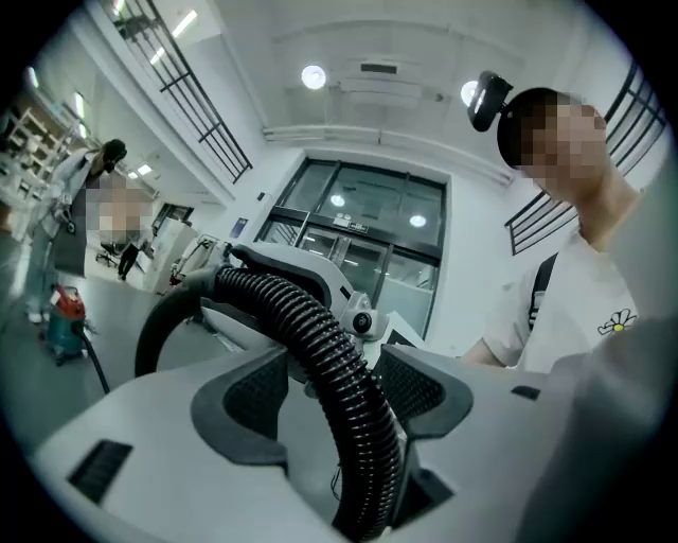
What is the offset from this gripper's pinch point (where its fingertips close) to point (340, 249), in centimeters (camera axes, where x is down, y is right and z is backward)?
(-39.0, 5.9, -279.3)

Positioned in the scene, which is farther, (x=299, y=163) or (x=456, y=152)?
(x=299, y=163)

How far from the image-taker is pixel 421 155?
296.4cm

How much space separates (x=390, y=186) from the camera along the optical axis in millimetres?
3360

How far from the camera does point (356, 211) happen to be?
10.668ft

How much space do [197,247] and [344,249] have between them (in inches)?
111.29

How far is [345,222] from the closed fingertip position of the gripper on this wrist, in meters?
3.011

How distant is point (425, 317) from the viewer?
2426mm

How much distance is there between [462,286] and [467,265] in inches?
15.54

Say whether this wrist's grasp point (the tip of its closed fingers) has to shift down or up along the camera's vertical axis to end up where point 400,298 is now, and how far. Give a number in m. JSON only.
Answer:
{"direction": "down", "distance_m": 0.458}

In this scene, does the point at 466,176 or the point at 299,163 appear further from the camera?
the point at 299,163

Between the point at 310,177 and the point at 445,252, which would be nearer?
the point at 445,252

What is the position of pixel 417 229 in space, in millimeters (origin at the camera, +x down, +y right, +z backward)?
(-772, 1619, -2967)

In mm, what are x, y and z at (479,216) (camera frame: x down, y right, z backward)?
(-1005, 2787, -2456)

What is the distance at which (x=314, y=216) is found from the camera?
3115mm

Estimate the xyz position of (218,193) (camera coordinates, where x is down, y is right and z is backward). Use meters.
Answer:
(-1.655, -2.615, -2.901)

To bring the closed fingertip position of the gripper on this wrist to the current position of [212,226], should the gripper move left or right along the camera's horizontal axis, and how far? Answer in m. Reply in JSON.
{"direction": "left", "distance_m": 2.907}

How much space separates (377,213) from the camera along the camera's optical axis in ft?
10.415

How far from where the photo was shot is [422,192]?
126.22 inches

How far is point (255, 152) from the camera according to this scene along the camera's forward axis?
3.533 m

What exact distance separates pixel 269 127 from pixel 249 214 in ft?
9.019

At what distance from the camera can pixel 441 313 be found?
7.038 ft

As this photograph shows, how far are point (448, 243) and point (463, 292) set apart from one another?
875 mm

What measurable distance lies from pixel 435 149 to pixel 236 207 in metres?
4.598

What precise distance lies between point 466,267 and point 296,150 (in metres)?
4.663
